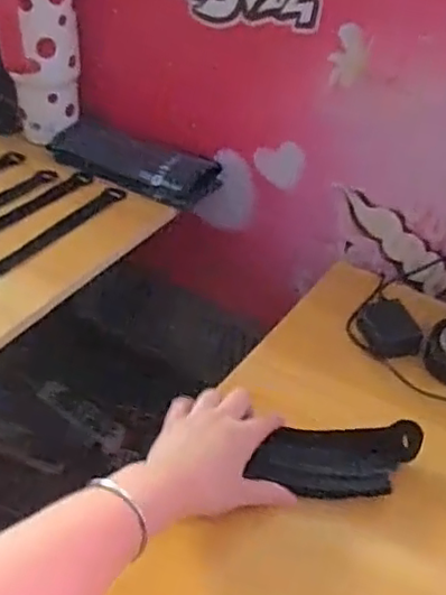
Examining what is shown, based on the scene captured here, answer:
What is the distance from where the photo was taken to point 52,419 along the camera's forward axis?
0.854 m

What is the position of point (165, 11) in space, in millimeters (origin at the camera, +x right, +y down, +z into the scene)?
(-68, -330, 846)

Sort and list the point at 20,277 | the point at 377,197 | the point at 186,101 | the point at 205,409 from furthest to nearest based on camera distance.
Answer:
the point at 186,101
the point at 377,197
the point at 20,277
the point at 205,409

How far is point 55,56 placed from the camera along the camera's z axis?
87.1 centimetres

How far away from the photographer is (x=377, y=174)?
760mm

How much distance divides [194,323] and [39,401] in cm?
21.5

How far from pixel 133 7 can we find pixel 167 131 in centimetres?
14.6

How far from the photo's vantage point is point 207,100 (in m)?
0.846

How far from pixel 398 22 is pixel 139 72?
33.3 centimetres

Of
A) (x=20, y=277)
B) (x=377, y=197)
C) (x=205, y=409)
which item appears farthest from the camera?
(x=377, y=197)

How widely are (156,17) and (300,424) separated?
536mm

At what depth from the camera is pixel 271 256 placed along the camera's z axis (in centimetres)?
85.1

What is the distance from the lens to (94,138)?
2.945ft

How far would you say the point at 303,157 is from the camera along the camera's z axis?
2.618 ft

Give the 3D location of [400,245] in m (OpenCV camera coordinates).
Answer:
(0.191, -0.054, 0.772)

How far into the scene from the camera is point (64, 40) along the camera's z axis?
0.875m

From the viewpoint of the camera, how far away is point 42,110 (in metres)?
0.886

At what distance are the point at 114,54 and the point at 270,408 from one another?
530 mm

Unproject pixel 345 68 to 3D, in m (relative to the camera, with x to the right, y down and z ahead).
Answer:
(0.121, -0.225, 0.724)

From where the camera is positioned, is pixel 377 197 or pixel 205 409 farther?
pixel 377 197

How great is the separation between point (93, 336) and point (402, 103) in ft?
1.430

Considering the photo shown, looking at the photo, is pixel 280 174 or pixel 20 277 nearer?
pixel 20 277

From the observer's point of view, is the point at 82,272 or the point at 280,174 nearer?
the point at 82,272
